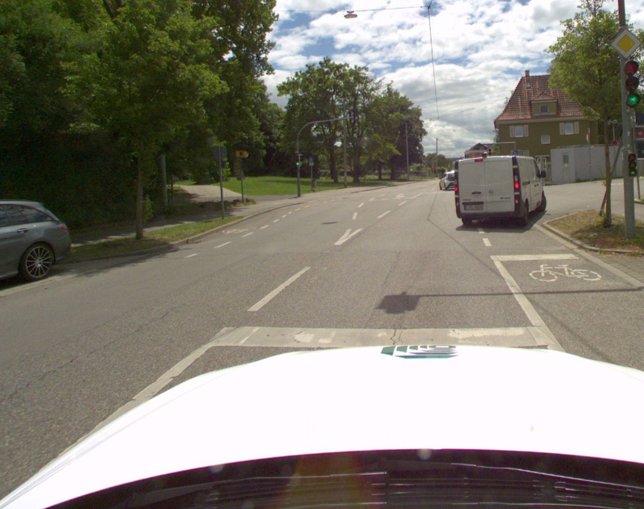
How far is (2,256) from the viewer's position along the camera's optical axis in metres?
8.61

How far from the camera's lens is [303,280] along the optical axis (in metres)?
7.08

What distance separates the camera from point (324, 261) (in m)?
8.35

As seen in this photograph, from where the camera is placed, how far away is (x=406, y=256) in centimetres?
862

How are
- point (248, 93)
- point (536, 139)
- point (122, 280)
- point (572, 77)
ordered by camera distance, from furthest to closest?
point (536, 139), point (248, 93), point (572, 77), point (122, 280)

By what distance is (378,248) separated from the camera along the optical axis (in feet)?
31.0

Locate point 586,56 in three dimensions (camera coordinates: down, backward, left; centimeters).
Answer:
(-431, -886, -592)

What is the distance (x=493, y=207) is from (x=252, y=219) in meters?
11.5

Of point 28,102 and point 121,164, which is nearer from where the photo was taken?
point 28,102

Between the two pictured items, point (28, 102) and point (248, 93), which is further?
point (248, 93)

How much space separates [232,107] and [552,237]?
18395 millimetres

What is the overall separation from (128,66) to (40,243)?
455cm

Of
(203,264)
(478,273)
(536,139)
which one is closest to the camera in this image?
(478,273)

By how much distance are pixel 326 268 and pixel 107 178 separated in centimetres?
1214

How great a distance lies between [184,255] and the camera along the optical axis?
10835 millimetres

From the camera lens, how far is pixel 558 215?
13.0 metres

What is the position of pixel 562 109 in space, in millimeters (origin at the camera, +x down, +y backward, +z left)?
(-15300, -44568, -26401)

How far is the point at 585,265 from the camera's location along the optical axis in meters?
6.70

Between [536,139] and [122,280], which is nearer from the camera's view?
[122,280]

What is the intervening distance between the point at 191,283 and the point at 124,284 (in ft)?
4.60

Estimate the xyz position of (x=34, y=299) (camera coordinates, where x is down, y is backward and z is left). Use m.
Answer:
(0.55, -7.88, 4.05)

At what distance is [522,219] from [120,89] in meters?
11.0

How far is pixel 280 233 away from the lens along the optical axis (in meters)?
13.6
